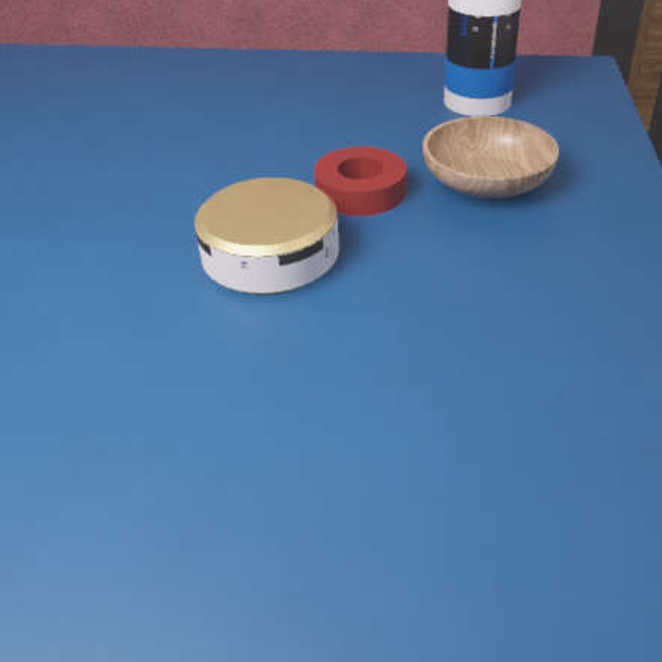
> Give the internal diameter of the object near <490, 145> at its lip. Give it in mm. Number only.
88
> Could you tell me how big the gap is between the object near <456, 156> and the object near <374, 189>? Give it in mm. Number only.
14
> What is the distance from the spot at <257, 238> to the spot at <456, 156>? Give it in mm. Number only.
195
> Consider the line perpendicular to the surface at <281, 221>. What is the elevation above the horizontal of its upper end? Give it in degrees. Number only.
90
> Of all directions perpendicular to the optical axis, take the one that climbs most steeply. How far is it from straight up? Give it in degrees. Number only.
41
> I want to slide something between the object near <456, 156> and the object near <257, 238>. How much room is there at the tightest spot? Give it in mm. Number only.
82
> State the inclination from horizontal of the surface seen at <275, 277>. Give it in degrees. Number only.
90
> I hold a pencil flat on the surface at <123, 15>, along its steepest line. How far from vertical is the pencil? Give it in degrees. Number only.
0
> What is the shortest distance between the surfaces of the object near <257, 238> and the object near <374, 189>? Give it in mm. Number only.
22
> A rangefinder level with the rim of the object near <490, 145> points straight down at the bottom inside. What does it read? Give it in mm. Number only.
23
